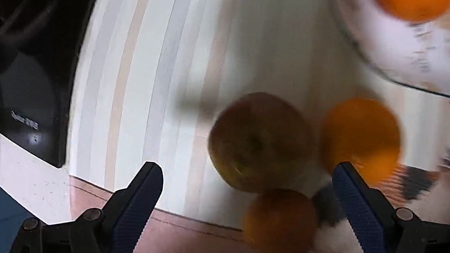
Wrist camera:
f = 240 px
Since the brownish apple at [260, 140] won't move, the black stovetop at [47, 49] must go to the right in the image to meet it.
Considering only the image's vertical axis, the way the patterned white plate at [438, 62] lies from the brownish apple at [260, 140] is up.
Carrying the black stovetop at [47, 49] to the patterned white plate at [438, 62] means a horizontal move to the right in the frame.
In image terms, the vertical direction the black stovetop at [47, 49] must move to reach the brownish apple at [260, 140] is down.
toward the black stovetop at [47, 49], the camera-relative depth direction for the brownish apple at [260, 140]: farther
